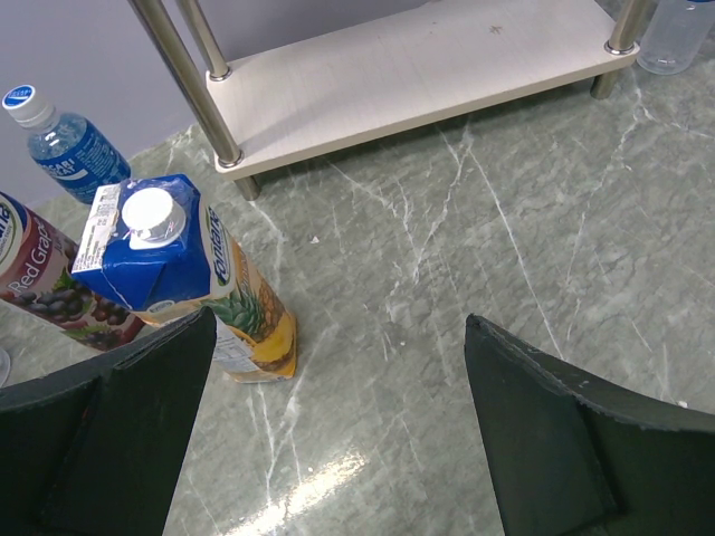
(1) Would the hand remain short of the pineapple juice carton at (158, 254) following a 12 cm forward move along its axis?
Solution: no
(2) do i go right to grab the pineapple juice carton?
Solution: no
